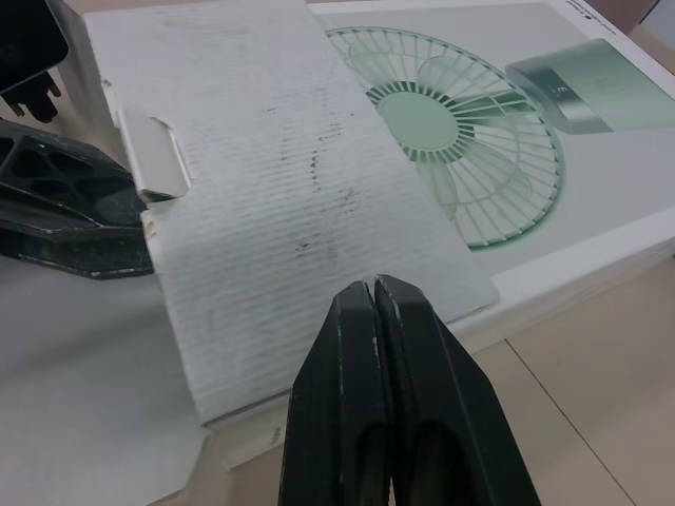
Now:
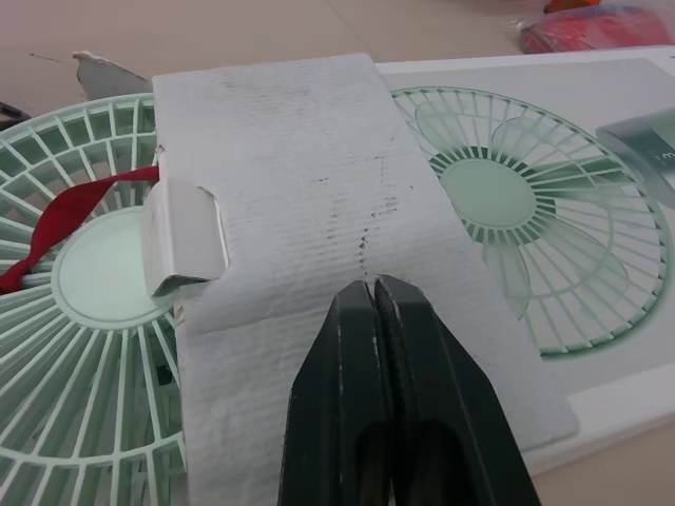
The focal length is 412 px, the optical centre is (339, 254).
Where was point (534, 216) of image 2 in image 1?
[457, 140]
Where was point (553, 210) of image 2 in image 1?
[472, 134]
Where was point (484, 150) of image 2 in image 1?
[412, 84]
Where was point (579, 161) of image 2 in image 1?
[492, 94]
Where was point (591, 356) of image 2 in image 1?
[506, 247]
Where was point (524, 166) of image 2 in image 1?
[447, 98]
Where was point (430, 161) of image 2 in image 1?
[367, 94]
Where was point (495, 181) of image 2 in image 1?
[423, 111]
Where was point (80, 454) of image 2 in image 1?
moved
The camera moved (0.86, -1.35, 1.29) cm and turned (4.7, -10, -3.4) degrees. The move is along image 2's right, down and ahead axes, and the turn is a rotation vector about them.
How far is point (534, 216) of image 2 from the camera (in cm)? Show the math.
Same point in image 1: (457, 140)
Lens distortion: small
With the camera's turn undone = (457, 140) rotated by (-4.7, 10, 3.4) degrees = (543, 179)
Parallax in y = 179 − 216 = -37 px
Pixels from centre = 179 − 254 = -75 px
Depth = (focal length × move down − pixels from centre × move ahead) / parallax = (412 × (-1.35) − (-75) × 1.29) / (-37) = (-556.2 − (-96.75)) / (-37) = -459.45 / (-37) = 12.4 cm
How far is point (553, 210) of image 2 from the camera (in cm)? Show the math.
Same point in image 1: (472, 134)
Lens distortion: small
With the camera's turn undone = (472, 134) rotated by (-4.7, 10, 3.4) degrees = (560, 173)
Parallax in y = 173 − 210 = -37 px
Pixels from centre = 173 − 254 = -81 px
Depth = (focal length × move down − pixels from centre × move ahead) / parallax = (412 × (-1.35) − (-81) × 1.29) / (-37) = (-556.2 − (-104.49)) / (-37) = -451.71 / (-37) = 12.2 cm
